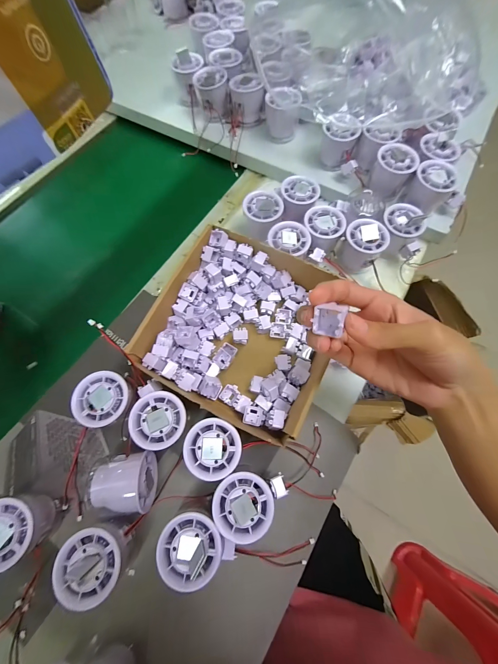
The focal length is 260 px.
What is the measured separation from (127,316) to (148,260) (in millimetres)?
163

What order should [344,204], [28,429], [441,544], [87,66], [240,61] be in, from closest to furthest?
1. [87,66]
2. [28,429]
3. [344,204]
4. [240,61]
5. [441,544]

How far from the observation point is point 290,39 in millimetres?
481

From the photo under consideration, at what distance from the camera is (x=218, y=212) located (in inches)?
17.46

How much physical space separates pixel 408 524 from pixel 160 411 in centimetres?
145.3

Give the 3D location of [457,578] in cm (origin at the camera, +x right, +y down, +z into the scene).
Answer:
(63.1, 74.8, 78.8)

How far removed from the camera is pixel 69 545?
0.24 meters

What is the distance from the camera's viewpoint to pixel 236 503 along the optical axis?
0.24m

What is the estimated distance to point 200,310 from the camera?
34.4 cm

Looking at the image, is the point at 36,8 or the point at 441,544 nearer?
the point at 36,8

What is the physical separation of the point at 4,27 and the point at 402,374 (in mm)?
307

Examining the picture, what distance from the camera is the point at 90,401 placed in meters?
0.28

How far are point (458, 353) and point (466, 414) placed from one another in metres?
0.06

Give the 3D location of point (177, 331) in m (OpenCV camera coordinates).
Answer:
(-0.086, -0.001, 0.315)

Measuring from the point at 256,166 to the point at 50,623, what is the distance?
65.9 cm

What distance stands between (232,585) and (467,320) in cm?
70.2

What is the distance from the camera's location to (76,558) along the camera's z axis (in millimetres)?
238

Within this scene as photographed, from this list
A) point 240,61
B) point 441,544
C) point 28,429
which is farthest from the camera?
point 441,544

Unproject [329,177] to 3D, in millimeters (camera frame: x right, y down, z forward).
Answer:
(133, -256, 432)

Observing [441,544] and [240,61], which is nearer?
[240,61]

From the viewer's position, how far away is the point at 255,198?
0.38 metres

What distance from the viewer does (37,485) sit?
0.975ft

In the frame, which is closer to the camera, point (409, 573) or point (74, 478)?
point (74, 478)
